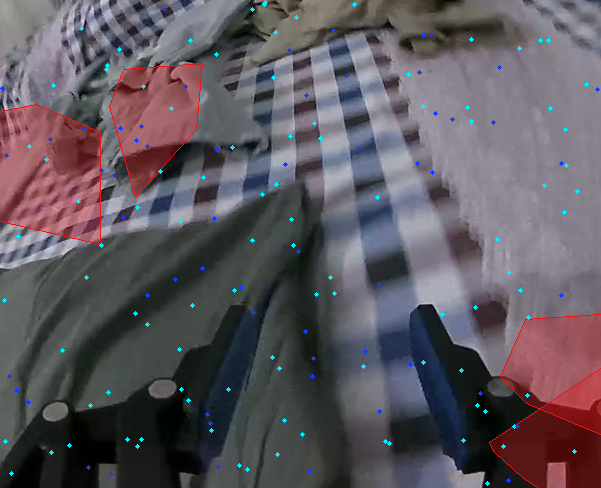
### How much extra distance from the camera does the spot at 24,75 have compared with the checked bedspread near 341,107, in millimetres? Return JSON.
{"estimate_mm": 394}

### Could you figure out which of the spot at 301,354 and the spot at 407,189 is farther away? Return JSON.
{"estimate": "spot at 407,189"}

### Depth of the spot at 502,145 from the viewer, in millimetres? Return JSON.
{"estimate_mm": 251}

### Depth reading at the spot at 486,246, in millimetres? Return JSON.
{"estimate_mm": 194}

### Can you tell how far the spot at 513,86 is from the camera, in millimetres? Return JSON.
{"estimate_mm": 297}

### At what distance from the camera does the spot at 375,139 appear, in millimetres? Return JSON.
{"estimate_mm": 312}

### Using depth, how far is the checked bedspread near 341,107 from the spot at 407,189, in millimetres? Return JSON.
{"estimate_mm": 153}

